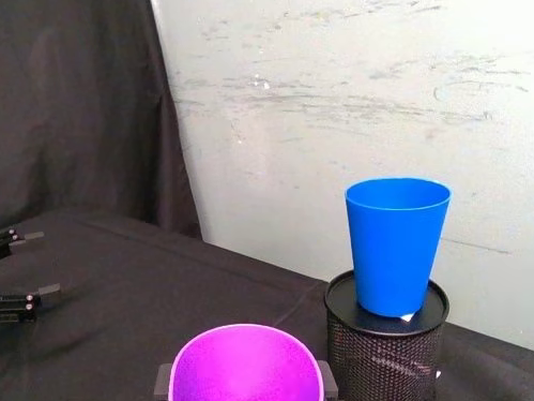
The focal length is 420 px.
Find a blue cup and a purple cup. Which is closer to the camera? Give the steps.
Blue cup: at (396, 213), depth ~ 24.6 cm
Purple cup: at (246, 384), depth ~ 16.6 cm
Compare the depths: 16.6 < 24.6
Closer: purple cup
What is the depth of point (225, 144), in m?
0.93
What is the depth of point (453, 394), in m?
0.34
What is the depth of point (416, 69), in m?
0.59
